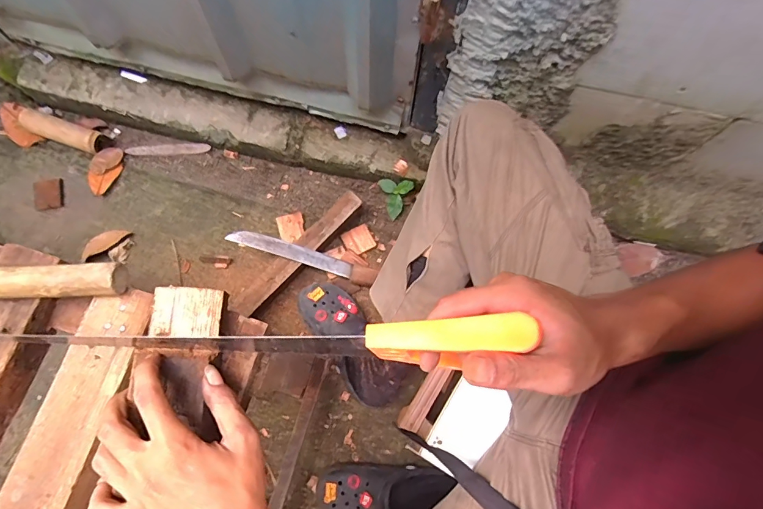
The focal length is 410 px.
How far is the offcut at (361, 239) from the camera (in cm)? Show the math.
Edge pixels: (345, 247), (373, 233)
Physical size ≈ 6.6 cm
Size in pixels = √((373 - 345)² + (247 - 233)²) = 31 px
Depth = focal length · physical size / size in pixels = 410 · 6.6 / 31 = 87.3 cm
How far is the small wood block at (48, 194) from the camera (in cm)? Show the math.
Edge pixels: (48, 178), (48, 210)
Physical size ≈ 6.7 cm
Size in pixels = 210 - 178 = 32 px
Depth = focal length · physical size / size in pixels = 410 · 6.7 / 32 = 85.8 cm
